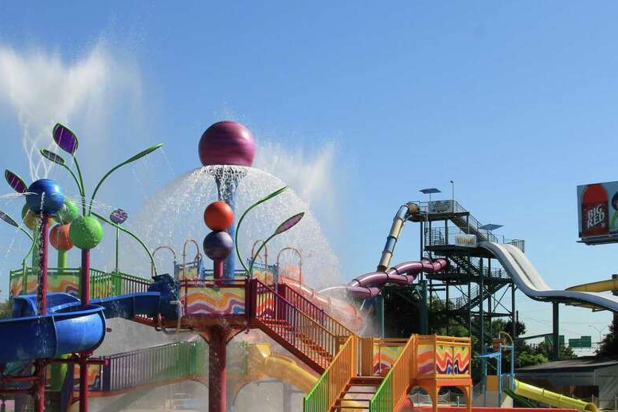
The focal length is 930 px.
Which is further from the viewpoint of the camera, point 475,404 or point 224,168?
point 475,404

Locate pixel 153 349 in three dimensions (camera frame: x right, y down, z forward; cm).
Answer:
(-467, 430, 2781)

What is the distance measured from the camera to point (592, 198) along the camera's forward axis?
70.0m

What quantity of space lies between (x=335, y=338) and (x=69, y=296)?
692cm

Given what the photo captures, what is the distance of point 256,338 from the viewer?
30923 millimetres

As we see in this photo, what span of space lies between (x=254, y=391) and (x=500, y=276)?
31385mm

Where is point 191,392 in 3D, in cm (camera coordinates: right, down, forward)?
(-567, 900, 4484)

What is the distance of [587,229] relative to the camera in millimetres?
69843

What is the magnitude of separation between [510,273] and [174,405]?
24.1 m

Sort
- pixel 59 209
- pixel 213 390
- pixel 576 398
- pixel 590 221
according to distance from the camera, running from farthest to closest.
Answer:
pixel 590 221
pixel 576 398
pixel 213 390
pixel 59 209

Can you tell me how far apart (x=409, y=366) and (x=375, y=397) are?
94.8 inches

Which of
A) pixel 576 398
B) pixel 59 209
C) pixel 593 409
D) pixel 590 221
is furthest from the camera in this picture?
pixel 590 221

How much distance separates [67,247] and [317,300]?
8.16 metres

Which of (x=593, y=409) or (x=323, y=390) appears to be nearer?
(x=323, y=390)

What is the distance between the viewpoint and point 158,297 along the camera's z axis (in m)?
24.7

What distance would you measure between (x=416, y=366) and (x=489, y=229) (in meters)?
44.7

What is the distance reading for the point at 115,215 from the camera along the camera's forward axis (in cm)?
2811

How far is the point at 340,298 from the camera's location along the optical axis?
52.2 metres

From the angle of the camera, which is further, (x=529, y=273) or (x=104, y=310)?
(x=529, y=273)

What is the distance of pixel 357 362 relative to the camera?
22.7m

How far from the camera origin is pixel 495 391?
152 ft

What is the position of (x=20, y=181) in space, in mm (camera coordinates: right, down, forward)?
(-8005, -685, 25686)

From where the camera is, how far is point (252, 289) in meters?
24.5
